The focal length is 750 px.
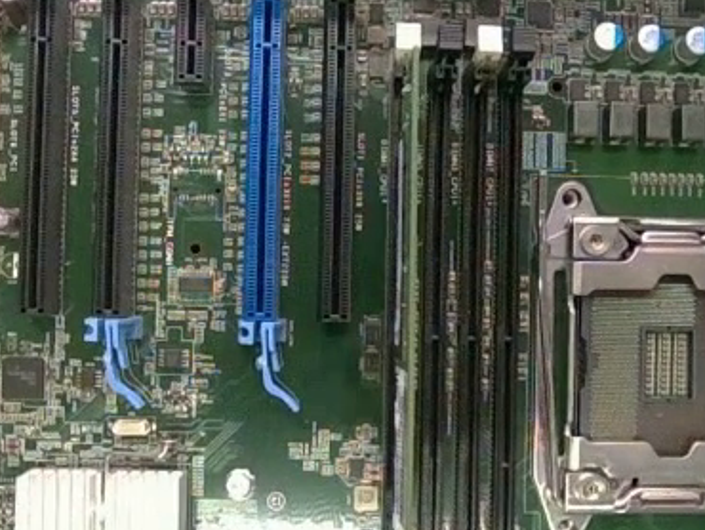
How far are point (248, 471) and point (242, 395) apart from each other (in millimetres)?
21

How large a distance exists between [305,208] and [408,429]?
0.068m

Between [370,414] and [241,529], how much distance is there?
49 millimetres

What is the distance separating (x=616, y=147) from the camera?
0.710 ft

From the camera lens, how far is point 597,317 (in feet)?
0.694

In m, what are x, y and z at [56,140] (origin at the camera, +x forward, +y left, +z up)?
(0.213, 0.083, 0.035)

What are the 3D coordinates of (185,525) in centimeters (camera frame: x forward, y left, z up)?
(20.9, 4.7, -7.3)

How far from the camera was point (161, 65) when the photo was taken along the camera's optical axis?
216 mm

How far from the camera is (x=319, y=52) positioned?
217mm

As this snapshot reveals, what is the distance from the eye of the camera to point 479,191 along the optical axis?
21.3 centimetres

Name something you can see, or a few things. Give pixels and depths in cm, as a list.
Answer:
- ram [414,271]: 21.3 cm
- motherboard [202,250]: 21.4 cm

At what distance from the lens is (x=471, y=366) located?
8.34 inches

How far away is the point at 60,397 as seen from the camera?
8.36 inches

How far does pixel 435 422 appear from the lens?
21.2 cm
